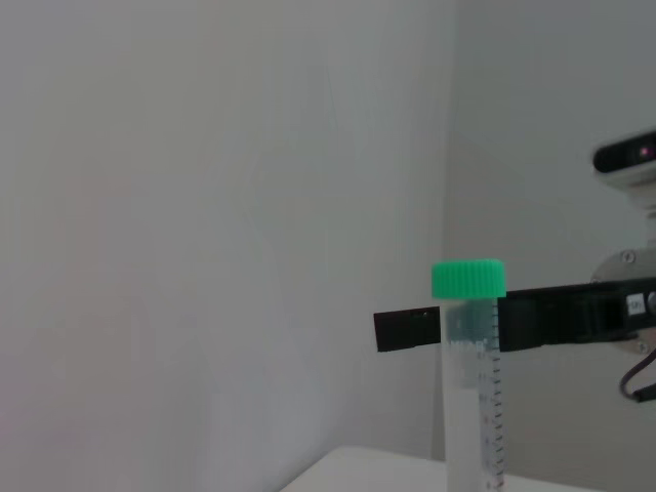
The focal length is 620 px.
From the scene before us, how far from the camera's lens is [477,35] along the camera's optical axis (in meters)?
1.02

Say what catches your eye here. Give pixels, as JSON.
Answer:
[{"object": "black bar", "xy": [533, 320]}]

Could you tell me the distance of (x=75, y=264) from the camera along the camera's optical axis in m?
0.42

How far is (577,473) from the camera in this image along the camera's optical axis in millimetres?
931

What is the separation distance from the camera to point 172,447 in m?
0.51

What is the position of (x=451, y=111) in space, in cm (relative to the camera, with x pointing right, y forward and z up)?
(21.4, 103.0, 22.6)

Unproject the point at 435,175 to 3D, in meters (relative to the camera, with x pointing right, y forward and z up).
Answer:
(0.181, 0.993, 0.116)

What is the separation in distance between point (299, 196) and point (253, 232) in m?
0.09

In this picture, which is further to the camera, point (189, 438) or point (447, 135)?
point (447, 135)

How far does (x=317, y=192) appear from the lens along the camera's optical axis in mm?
683

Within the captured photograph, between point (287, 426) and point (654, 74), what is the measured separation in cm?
69.6

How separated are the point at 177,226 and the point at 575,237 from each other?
64.8 cm

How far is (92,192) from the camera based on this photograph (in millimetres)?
429

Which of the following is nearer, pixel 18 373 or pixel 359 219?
pixel 18 373

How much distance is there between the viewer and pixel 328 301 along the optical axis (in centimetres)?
71.9

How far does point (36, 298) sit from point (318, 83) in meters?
0.39

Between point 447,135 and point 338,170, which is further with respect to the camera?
point 447,135

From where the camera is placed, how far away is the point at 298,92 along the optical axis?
64.2cm
